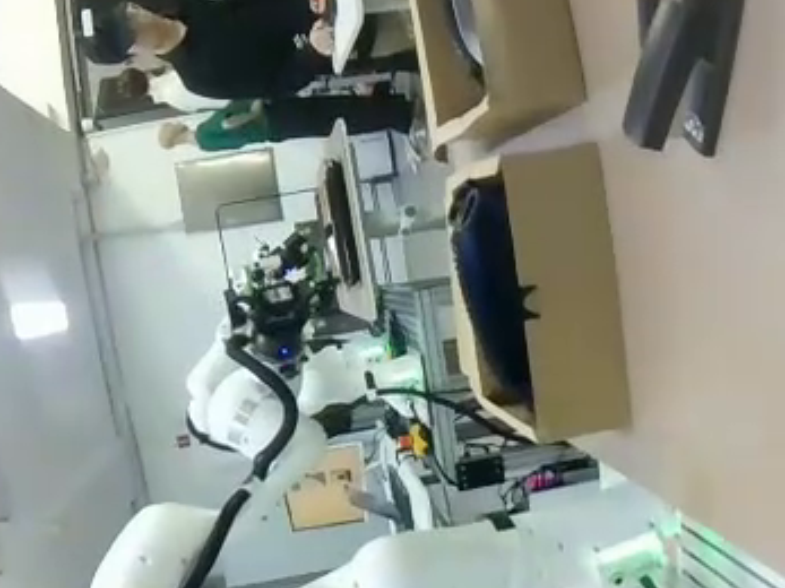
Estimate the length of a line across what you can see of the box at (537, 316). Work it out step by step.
Physical span ≈ 23.6 cm
Endpoints: (518, 155), (553, 440)
Span in the image = √((553 − 518)² + (440 − 155)²) = 287 px
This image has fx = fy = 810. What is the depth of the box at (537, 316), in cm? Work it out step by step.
Distance = focal length × physical span ÷ span in the image = 810 × 23.6 ÷ 287 = 66.6 cm
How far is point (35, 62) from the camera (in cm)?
469.5
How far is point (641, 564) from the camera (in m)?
0.930
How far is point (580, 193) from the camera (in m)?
0.628
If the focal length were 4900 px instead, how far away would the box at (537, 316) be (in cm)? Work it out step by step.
Distance = focal length × physical span ÷ span in the image = 4900 × 23.6 ÷ 287 = 402.9 cm
